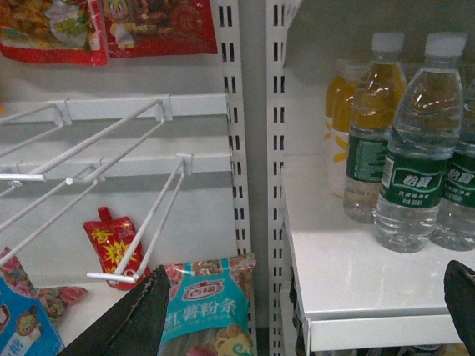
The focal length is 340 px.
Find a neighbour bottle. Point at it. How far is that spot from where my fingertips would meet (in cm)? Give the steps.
Where the fingertips would meet: at (304, 285), depth ~ 10.0 cm
Neighbour bottle: at (426, 131), depth ~ 31.9 cm
Ahead = object depth - fingertip depth = 31.9 - 10.0 = 21.9 cm
Right of the fingertips ~ 13.5 cm
Down from the fingertips ~ -9.8 cm
Distance = sqrt(ahead**2 + right**2 + down**2) = sqrt(21.9**2 + 13.5**2 + (-9.8)**2) = 27.5 cm
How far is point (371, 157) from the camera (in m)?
0.39
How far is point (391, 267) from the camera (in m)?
0.37
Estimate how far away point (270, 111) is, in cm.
55.6
